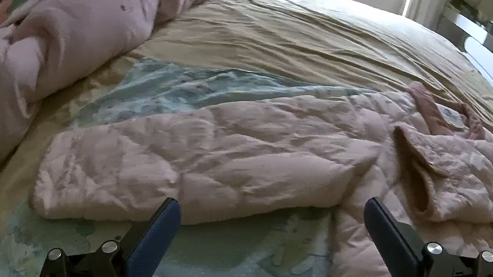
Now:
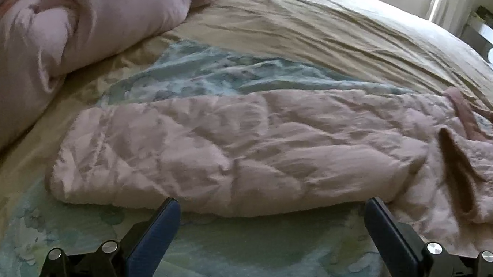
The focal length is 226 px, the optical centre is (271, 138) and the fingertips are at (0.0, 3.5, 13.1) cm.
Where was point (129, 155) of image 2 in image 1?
[95, 173]
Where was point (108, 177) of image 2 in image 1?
[79, 194]
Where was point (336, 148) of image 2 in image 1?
[274, 157]
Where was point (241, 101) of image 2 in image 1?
[191, 117]
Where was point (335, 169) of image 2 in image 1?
[269, 178]
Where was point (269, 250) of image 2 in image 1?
[214, 254]
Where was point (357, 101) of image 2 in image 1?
[302, 108]
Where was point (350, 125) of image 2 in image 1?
[293, 132]
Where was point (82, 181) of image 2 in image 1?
[58, 199]
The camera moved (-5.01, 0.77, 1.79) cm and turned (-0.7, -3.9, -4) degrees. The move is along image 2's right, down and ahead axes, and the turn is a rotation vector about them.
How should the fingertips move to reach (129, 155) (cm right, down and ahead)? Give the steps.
Match in image 1: (95, 173)
Lens distortion: too large to triangulate
Depth ≈ 20.7 cm
Right of the camera ≈ -15.2 cm
Down from the camera ≈ 1.8 cm
From the fingertips = (right, down, depth) − fingertips = (-15.2, 1.8, 20.7) − (0.0, 3.5, 13.1) = (-15.2, -1.7, 7.6) cm
Between the fingers? no
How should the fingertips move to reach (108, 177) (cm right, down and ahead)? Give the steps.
Match in image 1: (79, 194)
Lens distortion: too large to triangulate
Depth ≈ 18.7 cm
Right of the camera ≈ -16.9 cm
Down from the camera ≈ 4.1 cm
From the fingertips = (right, down, depth) − fingertips = (-16.9, 4.1, 18.7) − (0.0, 3.5, 13.1) = (-16.9, 0.6, 5.6) cm
Between the fingers? no
